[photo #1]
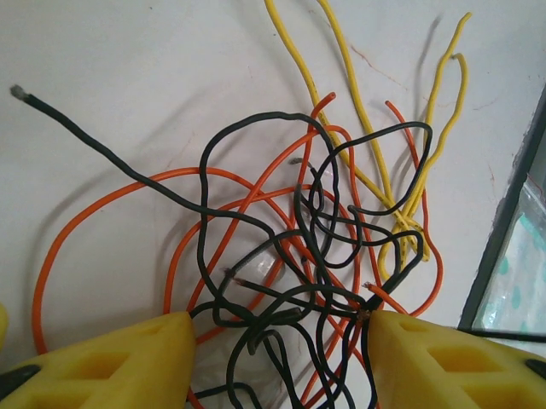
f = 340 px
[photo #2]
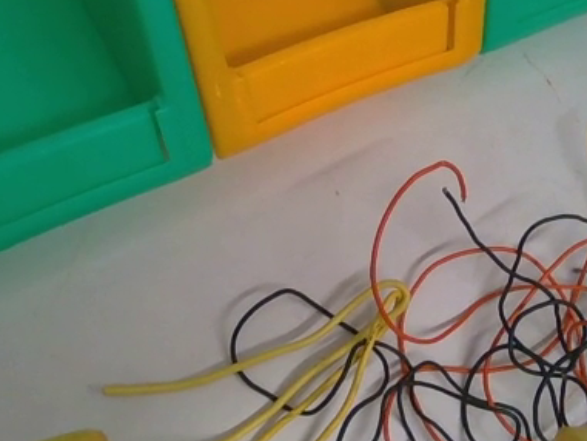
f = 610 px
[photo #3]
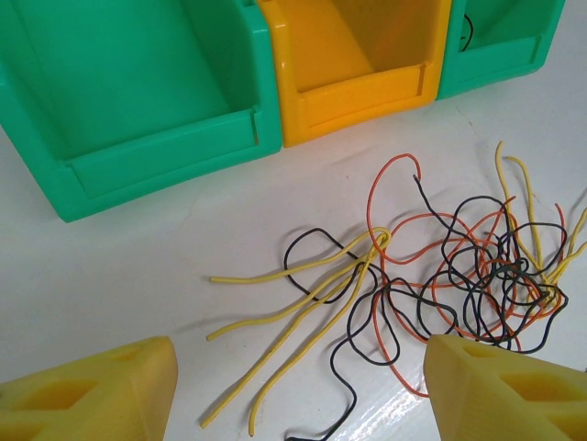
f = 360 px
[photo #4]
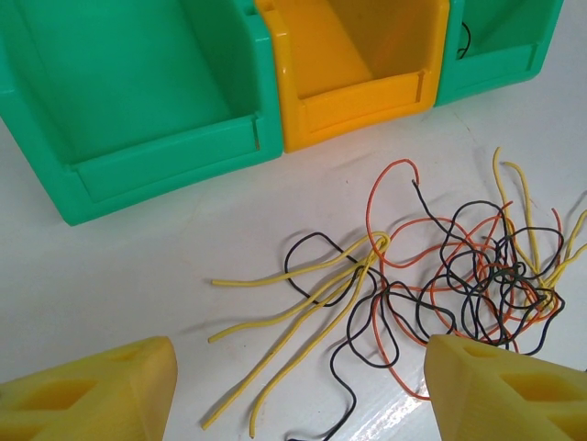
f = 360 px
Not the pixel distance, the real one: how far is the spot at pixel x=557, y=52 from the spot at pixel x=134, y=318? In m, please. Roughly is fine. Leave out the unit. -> 0.45
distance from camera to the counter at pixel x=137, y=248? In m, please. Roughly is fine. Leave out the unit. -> 0.21
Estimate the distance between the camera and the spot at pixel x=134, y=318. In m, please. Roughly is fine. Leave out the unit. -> 0.19
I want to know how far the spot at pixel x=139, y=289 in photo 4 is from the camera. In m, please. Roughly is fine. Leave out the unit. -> 0.20
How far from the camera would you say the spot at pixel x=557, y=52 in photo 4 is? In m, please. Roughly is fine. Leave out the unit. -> 0.36
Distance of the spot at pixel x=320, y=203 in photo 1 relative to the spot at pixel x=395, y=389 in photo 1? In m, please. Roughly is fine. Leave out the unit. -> 0.06
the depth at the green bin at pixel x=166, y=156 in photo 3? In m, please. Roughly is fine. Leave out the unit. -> 0.18
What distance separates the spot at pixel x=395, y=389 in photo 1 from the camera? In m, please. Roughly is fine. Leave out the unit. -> 0.07
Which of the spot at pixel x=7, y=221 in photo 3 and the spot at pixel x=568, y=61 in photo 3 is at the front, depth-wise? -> spot at pixel x=7, y=221 in photo 3
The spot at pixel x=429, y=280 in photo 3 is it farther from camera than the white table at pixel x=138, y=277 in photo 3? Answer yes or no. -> yes
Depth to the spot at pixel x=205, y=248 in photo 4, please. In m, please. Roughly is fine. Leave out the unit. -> 0.21
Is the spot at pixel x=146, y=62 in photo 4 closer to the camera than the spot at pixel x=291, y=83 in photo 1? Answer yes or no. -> no
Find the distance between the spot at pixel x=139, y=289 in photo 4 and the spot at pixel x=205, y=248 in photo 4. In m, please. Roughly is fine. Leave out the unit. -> 0.04
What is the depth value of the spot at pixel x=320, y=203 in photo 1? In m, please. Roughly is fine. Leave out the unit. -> 0.12
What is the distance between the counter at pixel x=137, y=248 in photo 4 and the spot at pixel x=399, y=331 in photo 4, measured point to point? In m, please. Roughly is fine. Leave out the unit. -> 0.17
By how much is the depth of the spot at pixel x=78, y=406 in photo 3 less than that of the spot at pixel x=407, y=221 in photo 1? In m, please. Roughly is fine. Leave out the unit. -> 0.08
